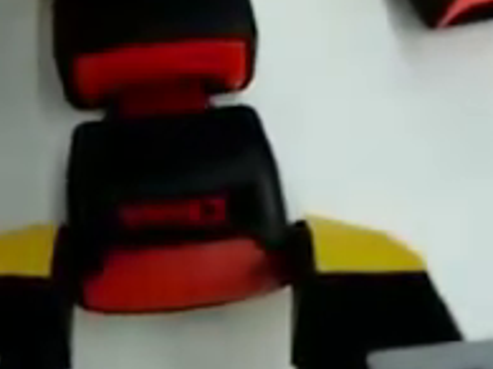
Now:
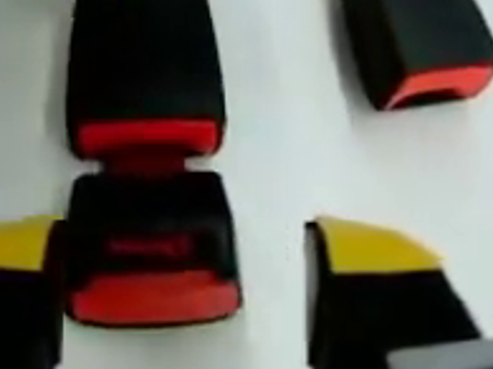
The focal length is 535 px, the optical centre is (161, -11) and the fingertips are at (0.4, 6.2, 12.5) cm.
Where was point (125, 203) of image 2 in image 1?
[136, 165]
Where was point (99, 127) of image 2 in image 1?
[104, 58]
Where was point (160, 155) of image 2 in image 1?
[181, 90]
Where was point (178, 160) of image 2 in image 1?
[202, 97]
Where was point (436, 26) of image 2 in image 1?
out of view
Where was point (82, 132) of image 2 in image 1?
[82, 71]
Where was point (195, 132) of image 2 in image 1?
[222, 54]
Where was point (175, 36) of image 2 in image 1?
out of view
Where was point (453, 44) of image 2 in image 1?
out of view
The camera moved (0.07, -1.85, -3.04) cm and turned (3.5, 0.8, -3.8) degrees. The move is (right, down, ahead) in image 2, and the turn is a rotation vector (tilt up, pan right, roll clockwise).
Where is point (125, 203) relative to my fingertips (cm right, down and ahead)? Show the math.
In image 1: (136, 165)
Lens distortion: too large to triangulate
Estimated depth ≈ 14.0 cm
Right of the camera ≈ -1.0 cm
Down from the camera ≈ 6.0 cm
From the fingertips = (right, down, depth) - fingertips = (-1.0, 6.0, 14.0) - (0.4, 6.2, 12.5) = (-1.4, -0.2, 1.5) cm
Between the fingers? maybe
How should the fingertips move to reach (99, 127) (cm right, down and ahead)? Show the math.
In image 1: (104, 58)
Lens distortion: too large to triangulate
Estimated depth ≈ 15.3 cm
Right of the camera ≈ -1.8 cm
Down from the camera ≈ 4.1 cm
From the fingertips = (right, down, depth) - fingertips = (-1.8, 4.1, 15.3) - (0.4, 6.2, 12.5) = (-2.2, -2.1, 2.8) cm
Between the fingers? no
